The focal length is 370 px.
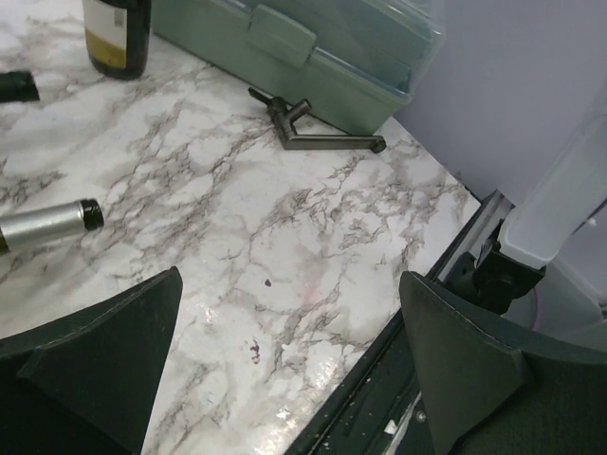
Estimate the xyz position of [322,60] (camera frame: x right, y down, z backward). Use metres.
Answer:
(0.023, -0.246, -0.530)

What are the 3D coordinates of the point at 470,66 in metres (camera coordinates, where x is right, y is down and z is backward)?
(0.293, -0.295, -0.658)

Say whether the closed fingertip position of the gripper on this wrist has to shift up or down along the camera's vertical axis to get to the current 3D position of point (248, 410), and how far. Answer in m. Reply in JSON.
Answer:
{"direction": "down", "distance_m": 0.158}

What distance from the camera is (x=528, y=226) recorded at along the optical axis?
39.3cm

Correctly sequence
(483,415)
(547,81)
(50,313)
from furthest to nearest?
(547,81) → (50,313) → (483,415)

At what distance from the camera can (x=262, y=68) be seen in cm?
56.8

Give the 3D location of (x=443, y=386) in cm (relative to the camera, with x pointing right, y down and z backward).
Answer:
(3.8, 4.3, -10.4)

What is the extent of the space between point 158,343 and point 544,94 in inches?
28.04

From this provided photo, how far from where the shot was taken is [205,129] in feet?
1.726

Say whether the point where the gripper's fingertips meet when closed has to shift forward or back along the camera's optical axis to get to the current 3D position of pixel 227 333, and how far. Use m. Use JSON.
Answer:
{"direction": "forward", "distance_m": 0.247}

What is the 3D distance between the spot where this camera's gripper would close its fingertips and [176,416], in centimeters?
26.8

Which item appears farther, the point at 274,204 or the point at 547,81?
the point at 547,81

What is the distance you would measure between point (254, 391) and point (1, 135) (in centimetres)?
39.1

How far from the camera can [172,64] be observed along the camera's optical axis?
56.4 cm

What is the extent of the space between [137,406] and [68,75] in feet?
1.702

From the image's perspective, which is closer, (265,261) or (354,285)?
(265,261)

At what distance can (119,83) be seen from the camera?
50.5 cm

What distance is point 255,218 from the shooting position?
484 millimetres

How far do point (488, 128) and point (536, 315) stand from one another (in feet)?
1.125

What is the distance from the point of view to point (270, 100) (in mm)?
570

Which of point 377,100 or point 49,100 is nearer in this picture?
point 49,100

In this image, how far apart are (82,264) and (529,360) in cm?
40.7

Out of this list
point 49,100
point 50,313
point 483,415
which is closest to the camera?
point 483,415

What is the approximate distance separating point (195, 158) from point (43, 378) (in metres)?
0.451

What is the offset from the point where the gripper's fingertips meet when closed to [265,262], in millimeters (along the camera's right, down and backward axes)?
(-45, 18, -309)

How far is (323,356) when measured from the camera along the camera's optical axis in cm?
42.7

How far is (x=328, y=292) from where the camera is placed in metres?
0.472
